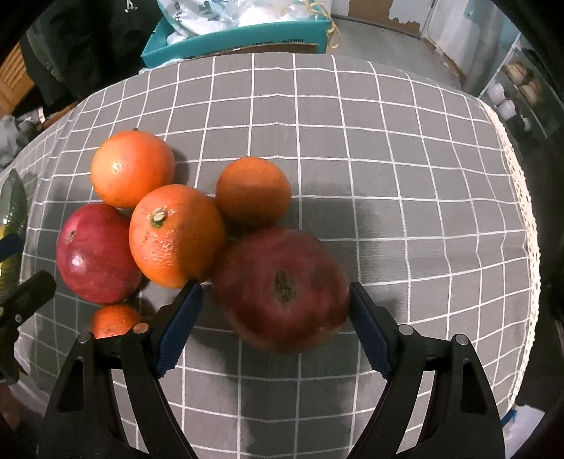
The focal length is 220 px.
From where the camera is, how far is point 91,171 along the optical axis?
110mm

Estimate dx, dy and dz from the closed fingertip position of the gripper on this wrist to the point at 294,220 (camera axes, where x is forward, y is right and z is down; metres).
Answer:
(0.023, 0.014, -0.042)

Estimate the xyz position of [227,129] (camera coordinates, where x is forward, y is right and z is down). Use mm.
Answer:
(170, -39, -85)

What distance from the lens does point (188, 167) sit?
16.6 centimetres

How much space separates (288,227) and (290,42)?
357 mm

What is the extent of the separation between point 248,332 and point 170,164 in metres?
0.119

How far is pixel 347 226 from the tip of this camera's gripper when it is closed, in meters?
0.066

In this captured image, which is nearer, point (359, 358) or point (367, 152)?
point (359, 358)

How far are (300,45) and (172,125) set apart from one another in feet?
0.980

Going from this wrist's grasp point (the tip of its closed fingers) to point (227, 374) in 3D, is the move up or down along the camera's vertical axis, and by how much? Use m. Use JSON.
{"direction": "down", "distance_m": 0.062}

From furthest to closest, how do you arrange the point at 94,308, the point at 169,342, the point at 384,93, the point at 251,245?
the point at 384,93
the point at 94,308
the point at 251,245
the point at 169,342

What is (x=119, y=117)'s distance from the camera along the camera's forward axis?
17.8cm

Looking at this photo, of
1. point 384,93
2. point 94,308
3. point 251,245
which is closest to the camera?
point 251,245

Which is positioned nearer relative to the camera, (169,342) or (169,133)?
(169,342)

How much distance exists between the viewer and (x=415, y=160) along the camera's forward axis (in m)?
0.154

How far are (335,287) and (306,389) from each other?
8.5 centimetres

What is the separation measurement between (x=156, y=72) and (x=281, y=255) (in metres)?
0.245

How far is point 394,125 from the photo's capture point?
160 mm

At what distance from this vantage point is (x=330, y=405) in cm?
10.8

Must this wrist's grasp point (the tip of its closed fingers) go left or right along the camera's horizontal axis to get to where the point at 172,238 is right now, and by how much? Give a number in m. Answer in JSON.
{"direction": "left", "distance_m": 0.051}

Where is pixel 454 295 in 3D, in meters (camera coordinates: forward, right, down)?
(0.122, 0.144, 0.053)

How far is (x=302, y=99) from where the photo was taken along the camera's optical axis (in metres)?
0.168

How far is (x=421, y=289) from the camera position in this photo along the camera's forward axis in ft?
0.422

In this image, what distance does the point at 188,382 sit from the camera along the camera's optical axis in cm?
11.7

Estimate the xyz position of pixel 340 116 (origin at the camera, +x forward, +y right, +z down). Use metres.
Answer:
(0.165, 0.059, -0.097)

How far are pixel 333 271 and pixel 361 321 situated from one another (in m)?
0.028
